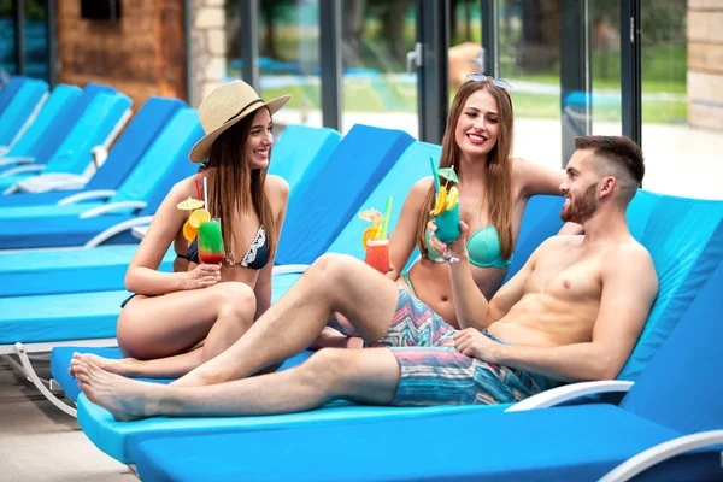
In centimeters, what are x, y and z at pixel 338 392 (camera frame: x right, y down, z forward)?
(-6, 39, 589)

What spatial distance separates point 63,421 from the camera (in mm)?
8869

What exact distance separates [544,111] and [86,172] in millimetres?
5568

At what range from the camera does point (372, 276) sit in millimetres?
6217

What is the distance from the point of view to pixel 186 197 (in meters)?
6.92

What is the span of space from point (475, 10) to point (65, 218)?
2.74 m

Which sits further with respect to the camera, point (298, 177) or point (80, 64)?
point (80, 64)

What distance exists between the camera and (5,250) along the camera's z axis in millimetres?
12088

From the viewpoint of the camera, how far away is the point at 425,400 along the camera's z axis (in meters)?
6.01

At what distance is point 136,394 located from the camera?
227 inches

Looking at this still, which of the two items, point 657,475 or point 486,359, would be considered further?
point 486,359

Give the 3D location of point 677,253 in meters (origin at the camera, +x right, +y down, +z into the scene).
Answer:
(0.83, 0.03, 6.01)

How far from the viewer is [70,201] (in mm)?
14289

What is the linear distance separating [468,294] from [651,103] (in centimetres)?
425

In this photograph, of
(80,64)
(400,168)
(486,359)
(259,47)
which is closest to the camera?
(486,359)

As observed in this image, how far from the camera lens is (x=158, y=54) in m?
22.3

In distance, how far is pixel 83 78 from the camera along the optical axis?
89.0 ft

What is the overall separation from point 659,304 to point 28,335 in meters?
2.99

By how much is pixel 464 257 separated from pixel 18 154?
13.7 m

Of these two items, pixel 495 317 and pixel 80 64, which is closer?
pixel 495 317

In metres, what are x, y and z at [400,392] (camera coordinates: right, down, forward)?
(0.10, 0.39, 5.97)

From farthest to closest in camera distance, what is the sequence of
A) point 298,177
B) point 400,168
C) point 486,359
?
1. point 298,177
2. point 400,168
3. point 486,359

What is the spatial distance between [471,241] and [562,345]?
927 mm
